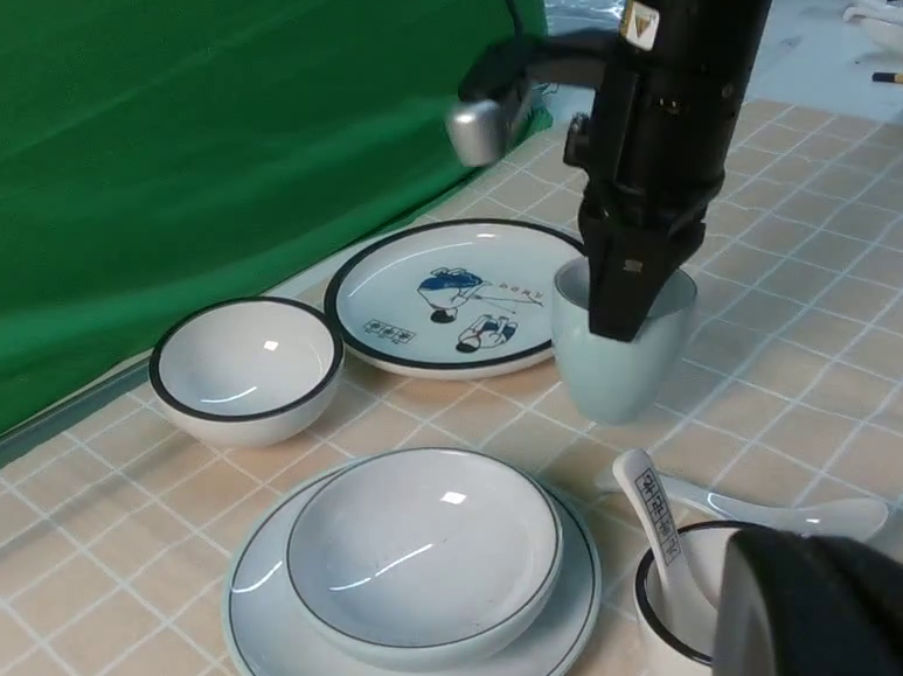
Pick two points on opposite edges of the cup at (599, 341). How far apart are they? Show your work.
Actual span ≈ 6.5 cm
Edge pixels: (552, 335), (682, 352)
Apparent span = √((682 - 552)² + (352 - 335)²) = 131 px
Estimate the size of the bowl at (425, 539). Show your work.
Actual span ≈ 12.5 cm
Edge pixels: (286, 559), (561, 559)
Apparent span = 561 - 286 = 275 px
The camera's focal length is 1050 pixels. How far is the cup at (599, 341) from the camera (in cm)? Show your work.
Depth = focal length · actual span / apparent span = 1050 · 6.5 / 131 = 52.1 cm
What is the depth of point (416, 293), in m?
0.745
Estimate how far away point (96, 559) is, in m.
0.568
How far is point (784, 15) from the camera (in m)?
1.134
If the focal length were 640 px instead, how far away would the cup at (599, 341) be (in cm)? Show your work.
Depth = focal length · actual span / apparent span = 640 · 6.5 / 131 = 31.8 cm
